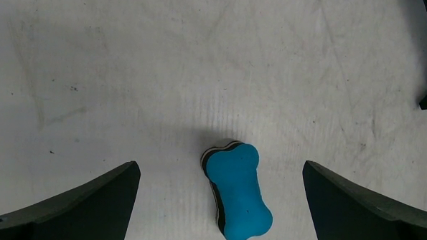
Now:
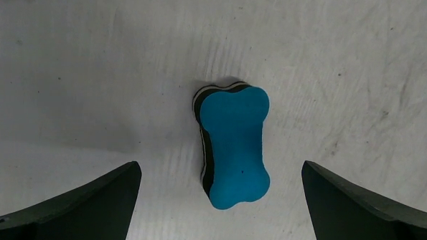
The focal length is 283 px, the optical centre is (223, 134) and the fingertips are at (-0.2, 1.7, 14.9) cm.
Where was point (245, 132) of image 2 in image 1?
[243, 179]
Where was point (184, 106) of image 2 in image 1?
[194, 166]
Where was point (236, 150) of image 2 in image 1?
[239, 194]
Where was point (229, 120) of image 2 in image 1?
[229, 172]
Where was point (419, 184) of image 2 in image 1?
[417, 201]
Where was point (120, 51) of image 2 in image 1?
[144, 134]
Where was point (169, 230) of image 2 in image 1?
out of view
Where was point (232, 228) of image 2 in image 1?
out of view
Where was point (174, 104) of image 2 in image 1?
[187, 165]
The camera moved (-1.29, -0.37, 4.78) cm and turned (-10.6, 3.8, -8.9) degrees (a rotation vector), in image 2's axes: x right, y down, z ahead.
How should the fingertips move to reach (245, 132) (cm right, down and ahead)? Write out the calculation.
In image 1: (243, 179)
Lens distortion: small
Corrected for the turn = (243, 179) rotated by (10.6, -3.8, 8.9) degrees = (221, 127)
Disparity in x = 221 - 245 = -24 px
Pixels from centre = 221 - 223 = -2 px
Depth = (focal length * move right - pixels from centre * move ahead) / disparity = (283 * (-1.29) - (-2) * 4.78) / (-24) = (-365.07 - (-9.56)) / (-24) = -355.51 / (-24) = 14.8 cm
Right of the camera = (x - centre x) * depth / focal length = (245 - 223) * 14.8 / 283 = 1.2 cm
Down from the camera = (y - centre y) * depth / focal length = (132 - 134) * 14.8 / 283 = -0.1 cm
From the fingertips = (right, down, depth) - fingertips = (1.2, -0.1, 14.8) - (-0.2, 1.7, 14.9) = (1.4, -1.8, -0.1) cm
Would closing now pinch that exact spot? maybe
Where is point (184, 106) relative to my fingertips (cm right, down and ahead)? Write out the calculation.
In image 1: (194, 166)
Lens distortion: small, but the shift is too small to rely on once the turn is undone
Depth: about 15.8 cm
Right of the camera = (x - centre x) * depth / focal length = (184 - 223) * 15.8 / 283 = -2.2 cm
Down from the camera = (y - centre y) * depth / focal length = (106 - 134) * 15.8 / 283 = -1.6 cm
From the fingertips = (right, down, depth) - fingertips = (-2.2, -1.6, 15.8) - (-0.2, 1.7, 14.9) = (-2.0, -3.3, 0.9) cm
Would closing now pinch that exact spot? no
